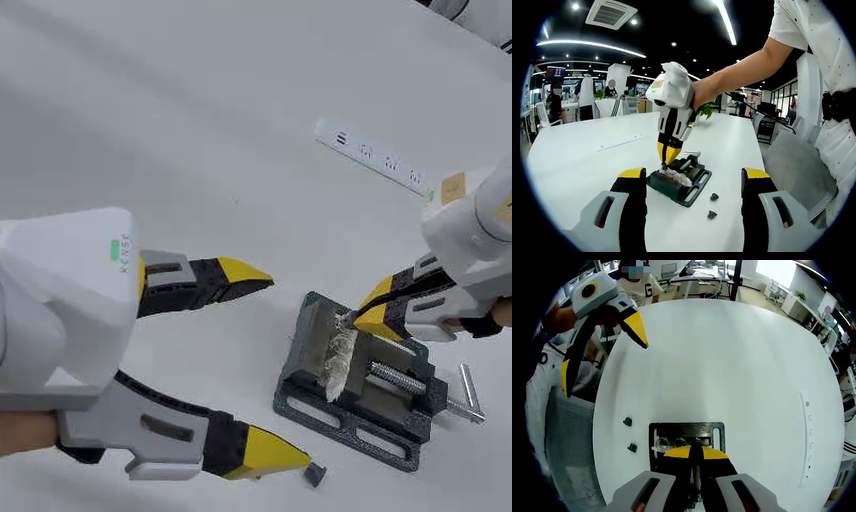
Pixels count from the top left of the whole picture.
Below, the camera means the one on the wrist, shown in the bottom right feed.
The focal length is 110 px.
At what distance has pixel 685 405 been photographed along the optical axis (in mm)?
212

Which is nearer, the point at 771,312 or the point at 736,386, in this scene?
the point at 736,386

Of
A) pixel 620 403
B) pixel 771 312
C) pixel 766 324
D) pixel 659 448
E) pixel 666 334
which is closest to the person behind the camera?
pixel 659 448

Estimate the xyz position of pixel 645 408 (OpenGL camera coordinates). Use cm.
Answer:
(-9.7, -3.2, -21.1)

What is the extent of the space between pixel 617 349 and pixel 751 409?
15.94 inches

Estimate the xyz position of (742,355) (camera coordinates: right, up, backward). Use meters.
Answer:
(0.126, 0.095, -0.251)

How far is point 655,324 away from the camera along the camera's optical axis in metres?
0.30

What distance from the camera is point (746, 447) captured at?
18.0 centimetres

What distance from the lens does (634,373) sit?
24.1 cm

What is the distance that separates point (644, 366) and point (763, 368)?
11.73 inches

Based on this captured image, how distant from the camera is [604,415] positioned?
20.6 cm

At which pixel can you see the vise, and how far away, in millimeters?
(688, 431), 150 millimeters

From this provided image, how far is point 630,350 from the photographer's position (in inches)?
10.53

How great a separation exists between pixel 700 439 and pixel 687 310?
0.42 meters

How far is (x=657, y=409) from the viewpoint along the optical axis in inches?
8.28

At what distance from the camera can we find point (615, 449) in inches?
7.09

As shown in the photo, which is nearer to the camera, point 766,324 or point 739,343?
point 739,343

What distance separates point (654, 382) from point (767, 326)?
0.45 m
